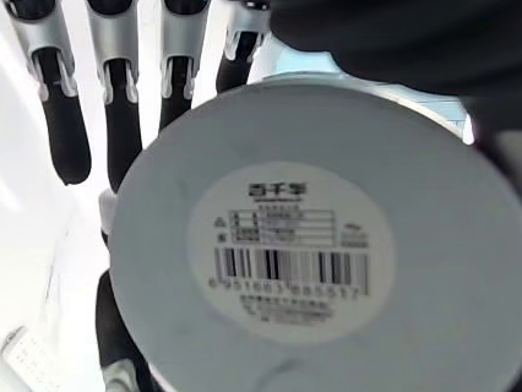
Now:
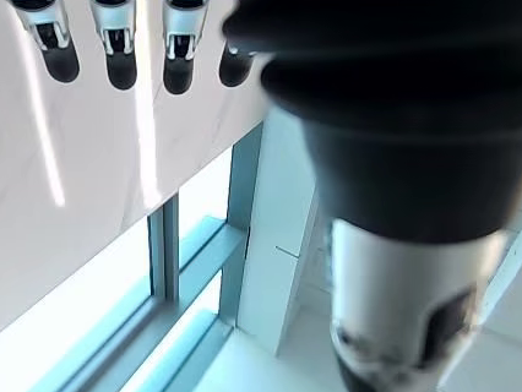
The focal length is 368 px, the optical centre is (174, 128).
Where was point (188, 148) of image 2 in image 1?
hidden
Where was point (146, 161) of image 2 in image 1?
hidden
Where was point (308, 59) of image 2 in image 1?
on the gripper
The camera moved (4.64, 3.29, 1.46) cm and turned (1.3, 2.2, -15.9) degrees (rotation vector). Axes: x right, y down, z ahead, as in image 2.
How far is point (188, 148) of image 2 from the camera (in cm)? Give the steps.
Match in image 1: hidden, so can't triangulate
Depth by eye ≈ 117.8 cm
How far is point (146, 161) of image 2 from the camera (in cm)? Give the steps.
Match in image 1: hidden, so can't triangulate
Depth by eye ≈ 102.1 cm
